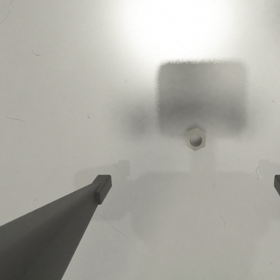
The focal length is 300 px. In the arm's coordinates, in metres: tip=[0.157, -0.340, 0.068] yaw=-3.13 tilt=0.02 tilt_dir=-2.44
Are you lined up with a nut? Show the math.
Nut: pixel (199, 145)
Where the gripper would land: (190, 151)
Gap right in the picture ~ 0.005 m
Gap up in the picture ~ 0.006 m
Picture right, in the arm's axes = (cos(yaw), sin(yaw)) = (cos(-3.13), sin(-3.13)) = (-1.000, -0.012)
Picture up, in the arm's axes = (-sin(yaw), cos(yaw)) = (0.012, -1.000)
Move = gap right * picture right + gap up * picture up = 0.005 * (-1.000, -0.012) + 0.006 * (0.012, -1.000) = (-0.005, -0.006) m
Target = tip + move = (0.157, -0.340) + (-0.005, -0.006) = (0.152, -0.346) m
Length of the move = sqrt((-0.005)**2 + (-0.006)**2) = 0.008 m
Lined up (within 0.02 m)? 0.008 < 0.02, so yes
